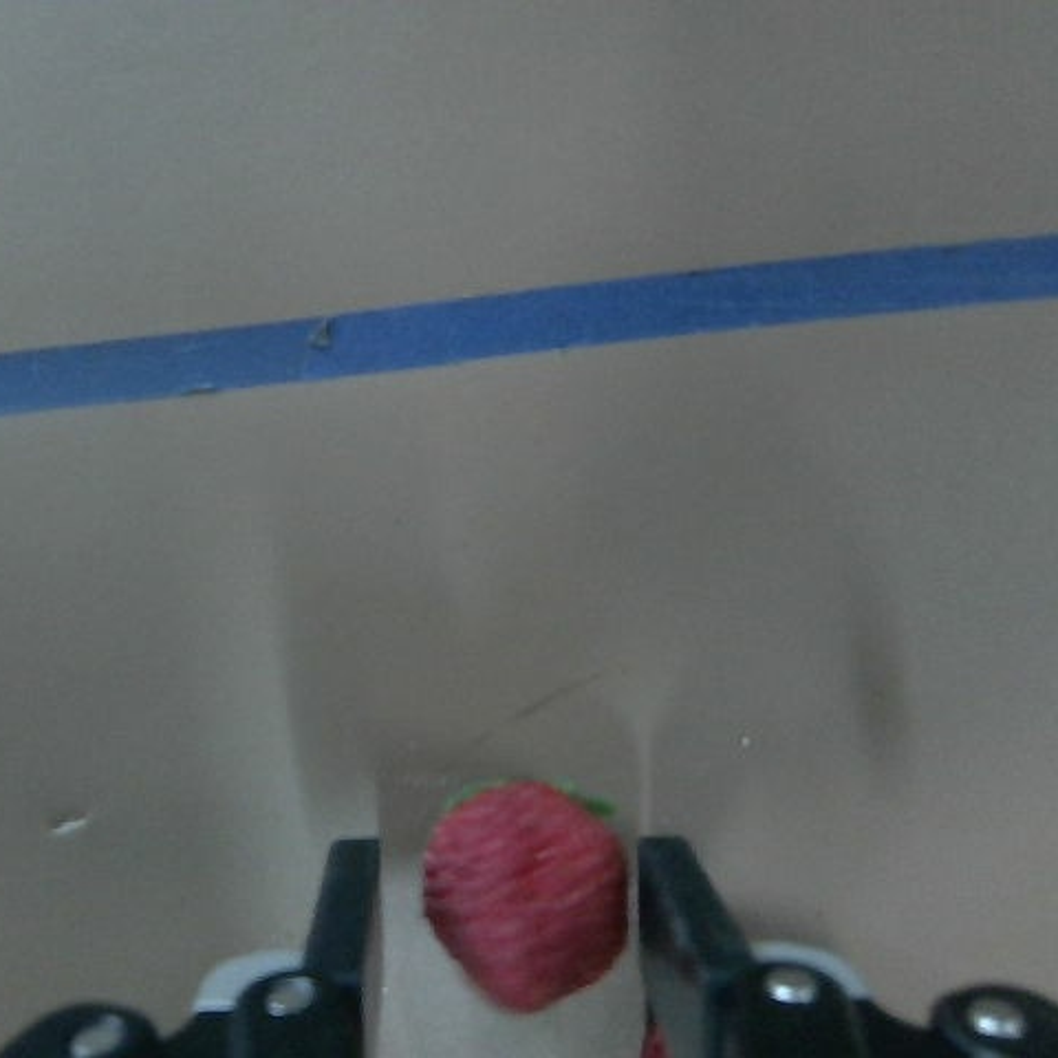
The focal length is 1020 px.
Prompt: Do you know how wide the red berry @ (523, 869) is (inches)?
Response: Around 1 inch across.

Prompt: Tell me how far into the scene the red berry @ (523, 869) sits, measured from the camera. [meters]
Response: The camera is 0.14 meters from the red berry @ (523, 869).

